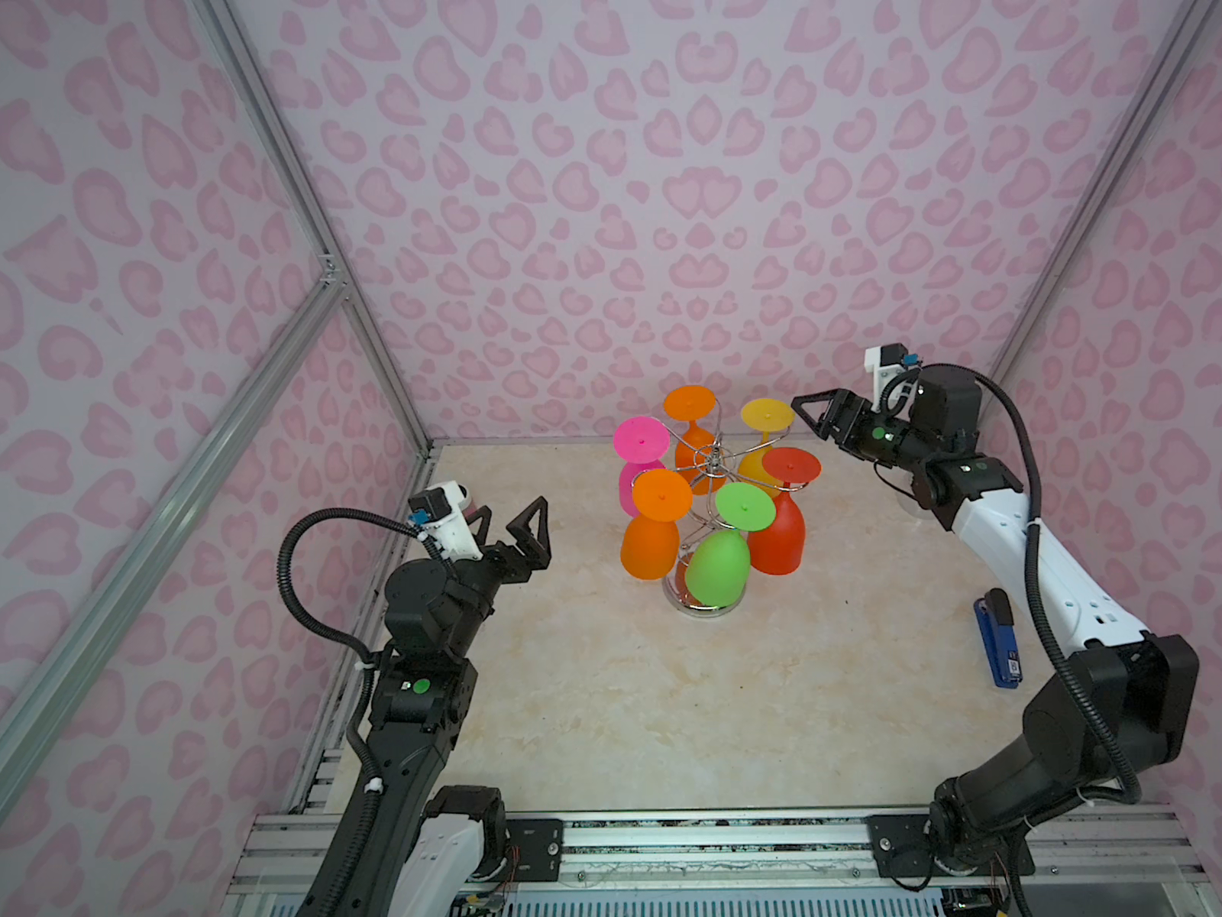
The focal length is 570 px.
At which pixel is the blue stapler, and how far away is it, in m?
(992, 610), 0.926 m
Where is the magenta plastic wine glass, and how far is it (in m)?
(641, 442), 0.767 m
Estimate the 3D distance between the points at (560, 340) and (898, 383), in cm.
63.9
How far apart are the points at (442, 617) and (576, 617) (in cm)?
45.2
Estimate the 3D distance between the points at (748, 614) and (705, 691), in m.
0.151
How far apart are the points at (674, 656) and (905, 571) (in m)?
0.450
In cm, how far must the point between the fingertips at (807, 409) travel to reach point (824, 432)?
9.5
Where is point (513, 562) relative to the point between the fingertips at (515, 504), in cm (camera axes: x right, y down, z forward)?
2.0, 6.2, -8.1
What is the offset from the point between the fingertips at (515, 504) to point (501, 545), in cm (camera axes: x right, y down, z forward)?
1.1, 4.2, -9.8
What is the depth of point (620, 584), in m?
1.005
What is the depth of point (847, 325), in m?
1.059
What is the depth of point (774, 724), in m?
0.857
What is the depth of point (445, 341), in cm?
107.1
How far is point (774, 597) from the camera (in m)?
0.992
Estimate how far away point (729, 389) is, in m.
1.163
